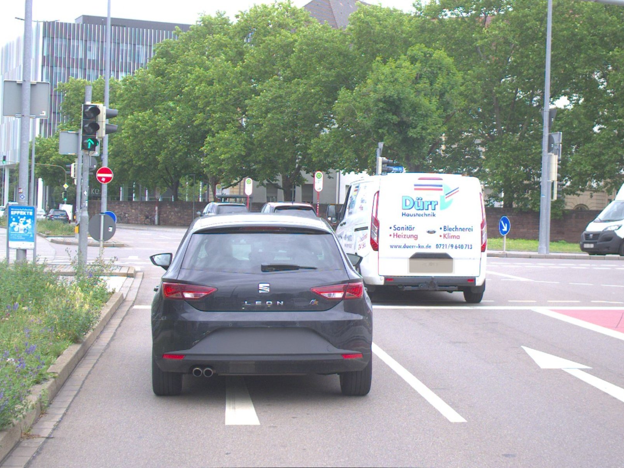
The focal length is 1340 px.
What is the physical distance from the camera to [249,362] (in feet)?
31.0

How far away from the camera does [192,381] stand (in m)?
9.48

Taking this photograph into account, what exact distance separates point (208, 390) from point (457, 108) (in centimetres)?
6681

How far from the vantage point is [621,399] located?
11.0m

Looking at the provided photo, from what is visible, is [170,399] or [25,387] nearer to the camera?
[25,387]

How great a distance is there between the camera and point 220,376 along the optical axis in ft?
31.0

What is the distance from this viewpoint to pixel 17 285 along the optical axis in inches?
627

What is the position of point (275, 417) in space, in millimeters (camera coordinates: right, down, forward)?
(-266, 1346, 9863)

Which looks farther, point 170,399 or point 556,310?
point 556,310

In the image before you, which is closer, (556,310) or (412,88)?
(556,310)

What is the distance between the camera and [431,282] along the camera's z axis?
761 inches

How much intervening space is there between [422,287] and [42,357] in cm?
811

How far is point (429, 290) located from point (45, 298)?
595 centimetres

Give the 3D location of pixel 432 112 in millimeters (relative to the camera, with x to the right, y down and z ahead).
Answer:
(6506, -6506, 72106)

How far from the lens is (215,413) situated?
10.1 metres

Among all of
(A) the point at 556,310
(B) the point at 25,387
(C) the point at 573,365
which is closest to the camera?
(B) the point at 25,387

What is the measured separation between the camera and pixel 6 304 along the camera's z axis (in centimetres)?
1470

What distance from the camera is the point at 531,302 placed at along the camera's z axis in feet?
71.7

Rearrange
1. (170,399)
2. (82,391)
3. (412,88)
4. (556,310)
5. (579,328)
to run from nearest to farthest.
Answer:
(170,399) → (82,391) → (579,328) → (556,310) → (412,88)

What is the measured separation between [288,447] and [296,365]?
0.67 meters

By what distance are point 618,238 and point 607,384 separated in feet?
111

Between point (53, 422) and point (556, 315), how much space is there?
11.1m

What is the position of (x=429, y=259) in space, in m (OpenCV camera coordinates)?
(1.71, 0.38, 19.40)
